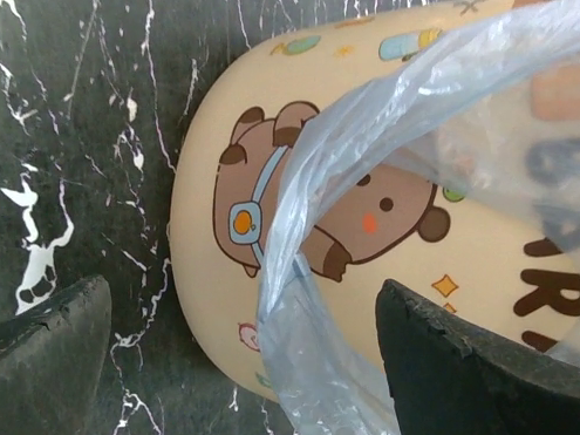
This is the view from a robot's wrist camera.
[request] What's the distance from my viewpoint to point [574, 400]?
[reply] 6.3 cm
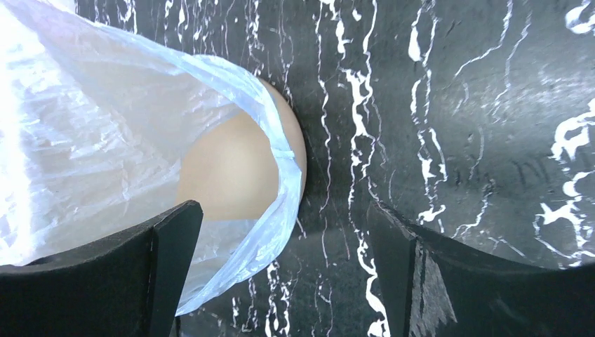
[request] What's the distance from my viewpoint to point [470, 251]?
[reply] 8.3 cm
